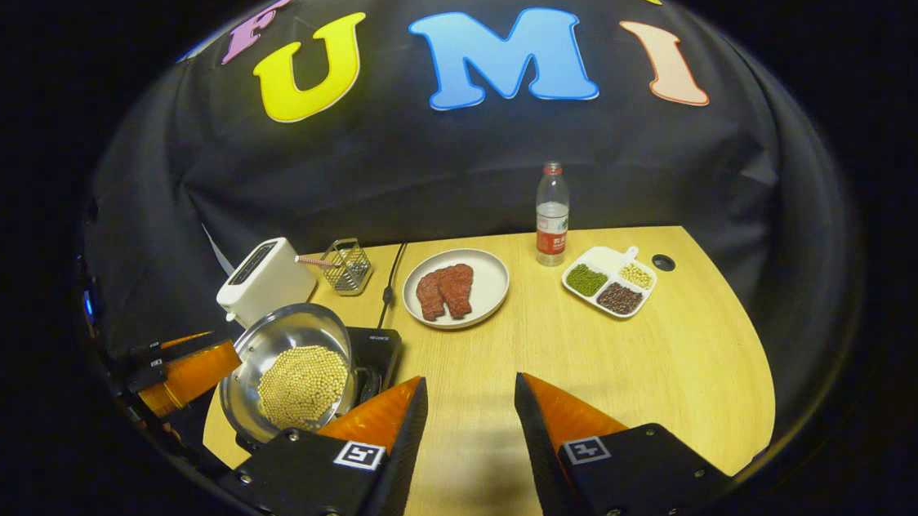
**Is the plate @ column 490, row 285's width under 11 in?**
yes

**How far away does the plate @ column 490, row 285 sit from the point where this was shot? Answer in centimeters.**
50.1 cm

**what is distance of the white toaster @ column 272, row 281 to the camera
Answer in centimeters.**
43.3 cm

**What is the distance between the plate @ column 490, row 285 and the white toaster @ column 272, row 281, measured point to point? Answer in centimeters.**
44.9 cm

